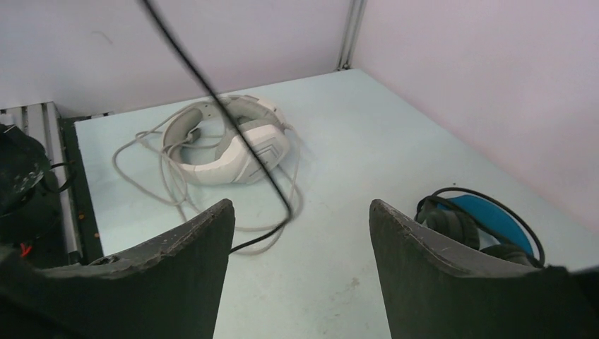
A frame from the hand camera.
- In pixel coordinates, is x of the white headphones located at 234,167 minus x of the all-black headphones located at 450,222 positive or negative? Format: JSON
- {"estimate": "negative"}
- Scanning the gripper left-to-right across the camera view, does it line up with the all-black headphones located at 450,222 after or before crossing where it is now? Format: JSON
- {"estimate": "after"}
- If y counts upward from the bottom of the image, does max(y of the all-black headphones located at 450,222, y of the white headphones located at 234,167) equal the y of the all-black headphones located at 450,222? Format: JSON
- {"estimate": "no"}
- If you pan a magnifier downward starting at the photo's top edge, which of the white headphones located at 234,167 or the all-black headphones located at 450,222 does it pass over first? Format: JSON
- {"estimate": "the white headphones"}
